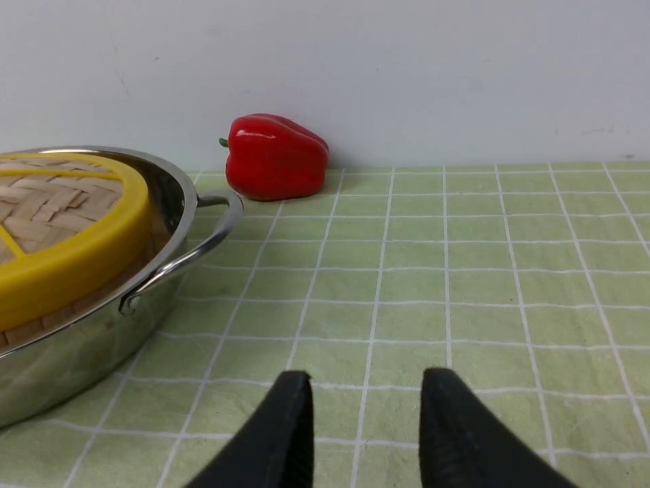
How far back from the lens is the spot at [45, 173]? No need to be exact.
approximately 15 in

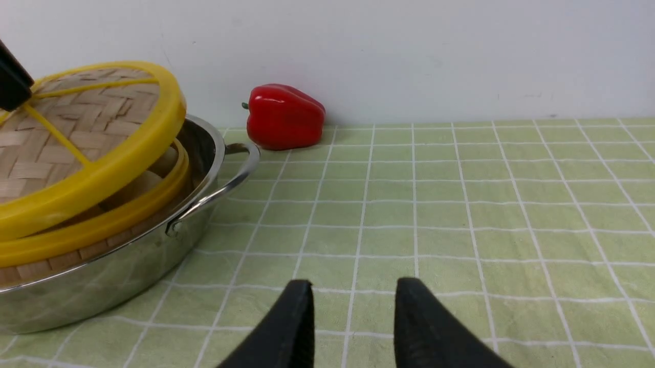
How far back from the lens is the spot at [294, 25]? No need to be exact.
approximately 20 in

